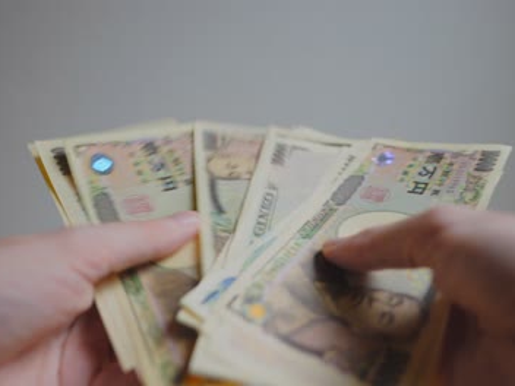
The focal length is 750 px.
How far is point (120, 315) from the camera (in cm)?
37.4
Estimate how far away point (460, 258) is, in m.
0.311
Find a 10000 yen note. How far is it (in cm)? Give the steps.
Position in the image: (76, 218)
Edge pixels: (44, 142), (132, 367)
Apparent size = √((132 - 44)² + (367 - 142)²) = 242 px
Actual size ≈ 13.7 cm
Depth = focal length × actual size / apparent size = 750 × 13.7 / 242 = 42.5 cm
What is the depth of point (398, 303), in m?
0.364
